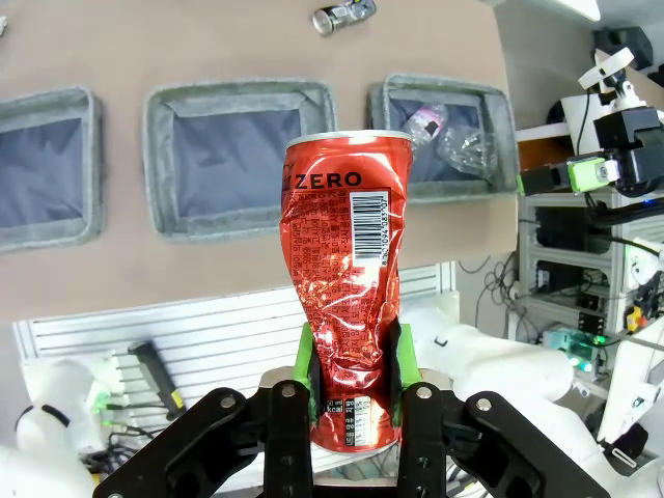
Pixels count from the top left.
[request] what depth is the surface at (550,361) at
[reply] Estimated at 56.1cm.
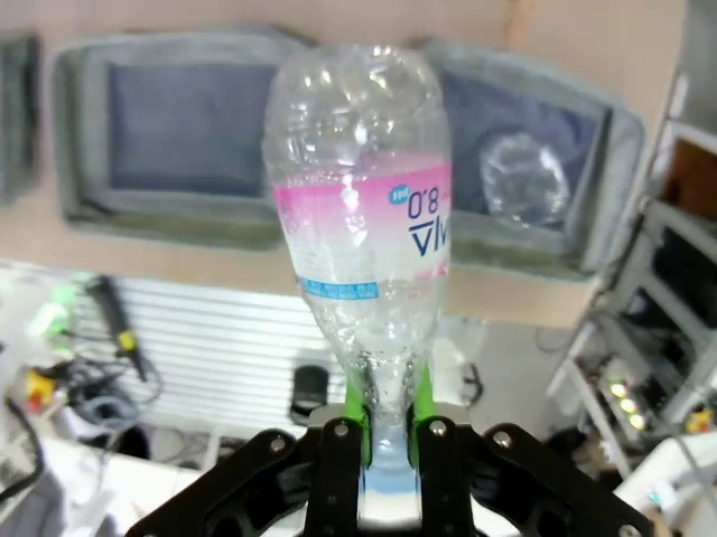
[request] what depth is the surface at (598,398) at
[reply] Estimated at 189.7cm.
